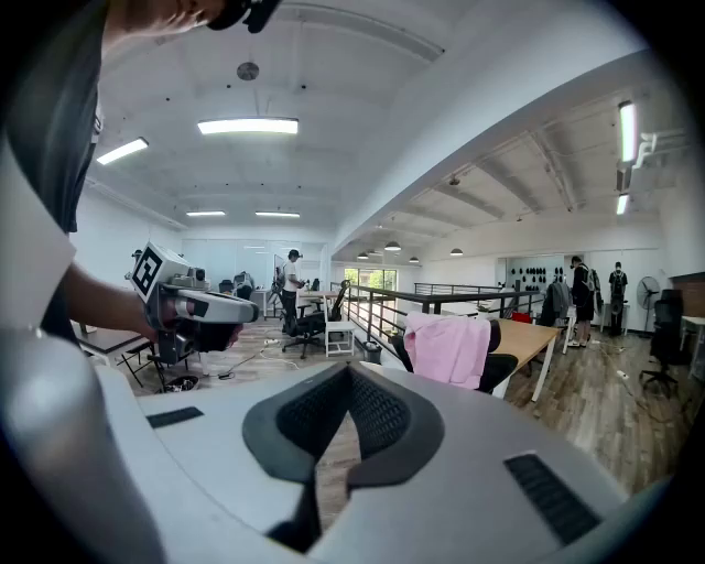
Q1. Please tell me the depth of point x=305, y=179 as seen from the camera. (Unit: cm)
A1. 409.2 centimetres.

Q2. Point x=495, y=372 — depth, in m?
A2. 0.463 metres.

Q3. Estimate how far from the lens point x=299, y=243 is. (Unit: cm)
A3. 575.1 centimetres.

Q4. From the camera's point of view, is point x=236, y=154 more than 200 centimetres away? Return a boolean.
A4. True

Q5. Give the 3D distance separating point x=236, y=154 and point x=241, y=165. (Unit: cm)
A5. 45.1 centimetres.

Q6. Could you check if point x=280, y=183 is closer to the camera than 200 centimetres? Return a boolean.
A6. False

